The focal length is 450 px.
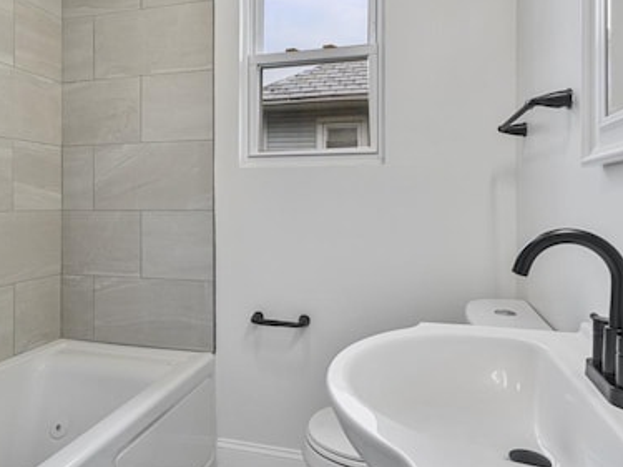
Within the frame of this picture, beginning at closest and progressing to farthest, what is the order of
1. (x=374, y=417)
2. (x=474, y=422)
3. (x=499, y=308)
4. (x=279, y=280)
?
(x=374, y=417)
(x=474, y=422)
(x=499, y=308)
(x=279, y=280)

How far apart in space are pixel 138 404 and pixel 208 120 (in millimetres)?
1182

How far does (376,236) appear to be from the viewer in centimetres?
186

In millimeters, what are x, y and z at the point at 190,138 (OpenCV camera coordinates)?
(-560, -437, 1989)

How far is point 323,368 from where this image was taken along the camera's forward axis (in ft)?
6.34

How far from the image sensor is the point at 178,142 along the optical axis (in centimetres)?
200

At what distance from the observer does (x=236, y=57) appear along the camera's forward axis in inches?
75.9

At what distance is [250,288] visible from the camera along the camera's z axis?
1.98 m

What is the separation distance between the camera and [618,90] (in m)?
0.87

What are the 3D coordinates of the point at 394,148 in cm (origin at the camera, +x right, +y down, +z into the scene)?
(33, -35, 182)

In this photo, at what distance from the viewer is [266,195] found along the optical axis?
1941 mm

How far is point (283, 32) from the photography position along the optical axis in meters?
2.00

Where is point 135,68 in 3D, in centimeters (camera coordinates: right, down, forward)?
(-84, -78, 202)

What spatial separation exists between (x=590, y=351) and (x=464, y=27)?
1335 millimetres

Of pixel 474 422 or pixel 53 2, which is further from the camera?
pixel 53 2

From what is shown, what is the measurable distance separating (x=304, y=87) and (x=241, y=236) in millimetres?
743

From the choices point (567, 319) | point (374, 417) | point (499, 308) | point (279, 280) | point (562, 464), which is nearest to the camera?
point (374, 417)

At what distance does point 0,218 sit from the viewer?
5.97 ft

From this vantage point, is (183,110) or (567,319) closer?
(567,319)

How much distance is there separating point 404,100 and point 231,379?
1418 millimetres

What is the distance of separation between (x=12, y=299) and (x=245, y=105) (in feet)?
4.37

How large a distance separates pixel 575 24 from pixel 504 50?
0.67 m

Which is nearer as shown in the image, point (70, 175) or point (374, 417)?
point (374, 417)
